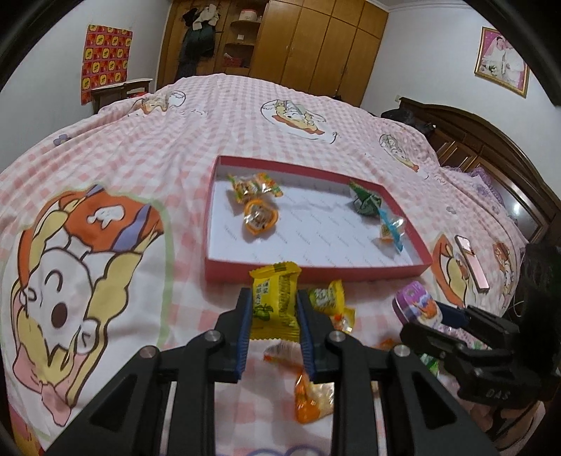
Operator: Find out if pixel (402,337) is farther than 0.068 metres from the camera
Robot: yes
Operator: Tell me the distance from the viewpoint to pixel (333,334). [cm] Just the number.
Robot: 8
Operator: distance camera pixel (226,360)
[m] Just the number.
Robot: 0.07
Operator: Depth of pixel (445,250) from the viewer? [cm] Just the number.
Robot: 28
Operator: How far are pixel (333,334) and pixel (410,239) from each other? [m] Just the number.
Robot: 0.27
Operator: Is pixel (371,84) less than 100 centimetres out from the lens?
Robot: no
